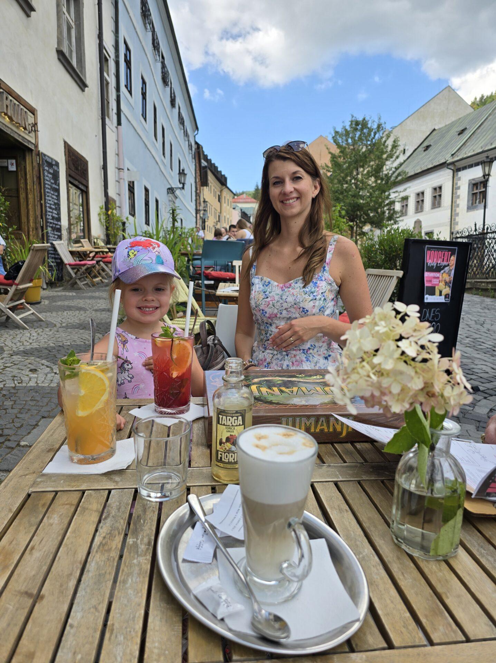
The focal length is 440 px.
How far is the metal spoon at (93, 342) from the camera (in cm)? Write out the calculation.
Edges: (92, 318), (92, 361)
Actual size across the line of sight ≈ 10.7 cm
Size in the image = 361 - 318 = 43 px
Depth = focal length * actual size / size in the image = 440 * 10.7 / 43 = 109.5 cm
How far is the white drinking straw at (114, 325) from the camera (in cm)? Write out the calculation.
Edges: (118, 288), (109, 361)
Actual size across the line of sight ≈ 18.2 cm
Size in the image = sqrt((118 - 109)^2 + (361 - 288)^2) = 74 px
Depth = focal length * actual size / size in the image = 440 * 18.2 / 74 = 108.2 cm
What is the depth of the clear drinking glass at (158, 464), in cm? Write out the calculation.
Edges: (161, 416), (161, 501)
Actual size across the line of sight ≈ 17.5 cm
Size in the image = 501 - 416 = 85 px
Depth = focal length * actual size / size in the image = 440 * 17.5 / 85 = 90.6 cm
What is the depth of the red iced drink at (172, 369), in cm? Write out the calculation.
Edges: (173, 335), (173, 414)
Actual size across the line of sight ≈ 23.4 cm
Size in the image = 414 - 335 = 79 px
Depth = focal length * actual size / size in the image = 440 * 23.4 / 79 = 130.3 cm
